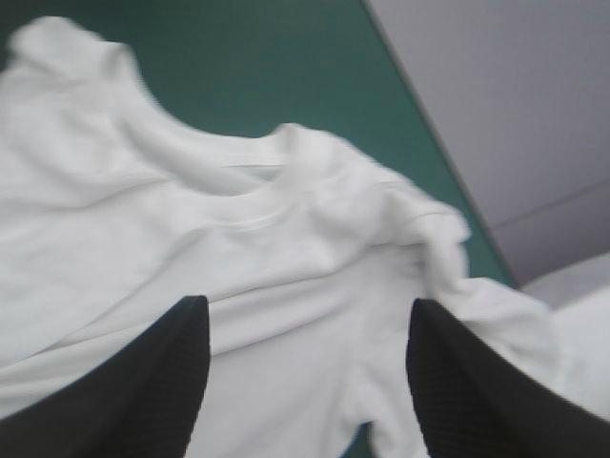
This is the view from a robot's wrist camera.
Question: What's the range from the camera to point (447, 288) in m?
Answer: I'd say 0.317 meters.

Question: From where this photo was taken, how far away is point (294, 46) in m?
Answer: 0.364 meters, roughly.

Question: Estimate depth: point (92, 325). (in m)
Answer: Somewhere near 0.314 meters.

Question: What's the range from the camera to point (141, 188) in m?
Answer: Around 0.334 meters.

Question: Does the camera see point (181, 409) from a shorter distance than point (197, 75)? (yes/no)
Answer: yes

Question: Estimate how far from the lens point (448, 186) is. (in m)
Answer: I'd estimate 0.348 meters.

Question: What's the as-the-crow-flies distance from point (447, 288) to point (448, 186) in m?
Answer: My estimate is 0.077 meters.

